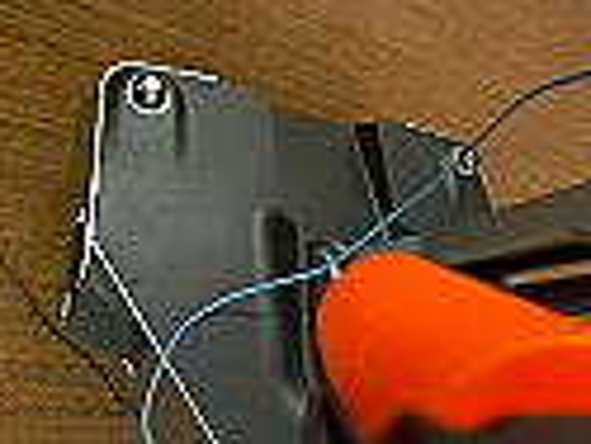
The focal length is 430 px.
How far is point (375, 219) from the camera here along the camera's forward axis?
0.673 m

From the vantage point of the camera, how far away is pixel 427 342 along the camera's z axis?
118mm

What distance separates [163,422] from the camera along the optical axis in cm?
45.7

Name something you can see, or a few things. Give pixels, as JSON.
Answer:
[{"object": "thin blue wire", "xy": [229, 299]}]

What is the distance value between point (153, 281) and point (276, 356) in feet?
0.493

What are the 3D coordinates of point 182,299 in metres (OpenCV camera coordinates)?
(-0.117, 0.080, 0.435)

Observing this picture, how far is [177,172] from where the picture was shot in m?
0.495

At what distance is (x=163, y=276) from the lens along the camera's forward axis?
1.431 feet

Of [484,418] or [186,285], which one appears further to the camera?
[186,285]

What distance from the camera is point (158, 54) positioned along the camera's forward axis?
0.701 meters

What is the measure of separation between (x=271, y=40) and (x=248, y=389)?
686 millimetres

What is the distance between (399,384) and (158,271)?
363 millimetres

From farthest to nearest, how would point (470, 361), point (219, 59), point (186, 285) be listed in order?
point (219, 59) > point (186, 285) > point (470, 361)

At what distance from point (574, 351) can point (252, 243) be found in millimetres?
403

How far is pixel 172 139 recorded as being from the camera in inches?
20.07

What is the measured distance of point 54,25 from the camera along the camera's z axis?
671 millimetres

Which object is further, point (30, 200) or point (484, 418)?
point (30, 200)

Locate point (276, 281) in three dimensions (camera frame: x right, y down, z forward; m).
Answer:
(-0.022, 0.065, 0.474)
